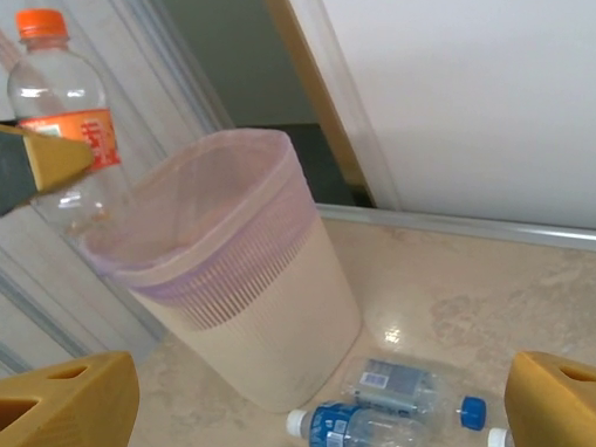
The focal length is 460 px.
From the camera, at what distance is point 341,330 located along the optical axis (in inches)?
24.86

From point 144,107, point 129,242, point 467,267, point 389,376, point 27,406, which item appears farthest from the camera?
point 144,107

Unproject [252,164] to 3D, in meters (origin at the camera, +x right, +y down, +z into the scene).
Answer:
(-0.062, -0.081, 0.634)

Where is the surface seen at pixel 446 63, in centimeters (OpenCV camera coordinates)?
(21.5, -23.1, 64.7)

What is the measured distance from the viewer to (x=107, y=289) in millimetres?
847

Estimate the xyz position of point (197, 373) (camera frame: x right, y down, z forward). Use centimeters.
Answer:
(-16.0, 24.0, 75.0)

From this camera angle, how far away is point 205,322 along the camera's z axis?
1.620 feet

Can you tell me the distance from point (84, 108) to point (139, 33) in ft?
1.921

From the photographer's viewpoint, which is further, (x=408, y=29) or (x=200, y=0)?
(x=200, y=0)

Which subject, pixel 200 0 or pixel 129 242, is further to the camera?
pixel 200 0

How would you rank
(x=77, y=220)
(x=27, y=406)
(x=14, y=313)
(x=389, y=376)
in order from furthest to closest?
(x=14, y=313) → (x=389, y=376) → (x=77, y=220) → (x=27, y=406)

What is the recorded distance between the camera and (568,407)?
0.071m

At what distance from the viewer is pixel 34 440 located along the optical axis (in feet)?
0.217

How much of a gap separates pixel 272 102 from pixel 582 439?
293.2 cm

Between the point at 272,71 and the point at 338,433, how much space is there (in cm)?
243.4

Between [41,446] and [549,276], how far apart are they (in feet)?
2.137

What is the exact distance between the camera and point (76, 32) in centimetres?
75.8

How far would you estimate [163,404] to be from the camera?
2.400ft

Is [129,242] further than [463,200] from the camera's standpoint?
No

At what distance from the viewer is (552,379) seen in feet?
0.250

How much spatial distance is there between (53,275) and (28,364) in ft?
0.480

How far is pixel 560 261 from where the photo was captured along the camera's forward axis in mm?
610

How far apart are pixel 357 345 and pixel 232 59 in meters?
2.498
